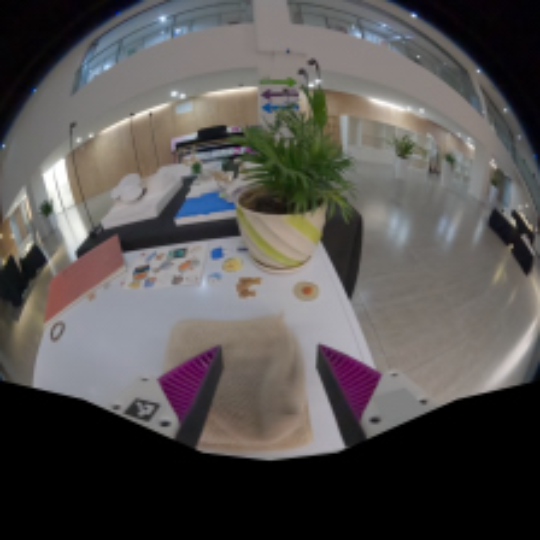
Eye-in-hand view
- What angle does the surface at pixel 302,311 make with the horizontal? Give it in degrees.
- ~0°
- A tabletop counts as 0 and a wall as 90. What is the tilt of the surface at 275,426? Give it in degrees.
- ~2°
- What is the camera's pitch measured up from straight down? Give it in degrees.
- ~51°
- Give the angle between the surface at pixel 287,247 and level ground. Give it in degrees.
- ~80°
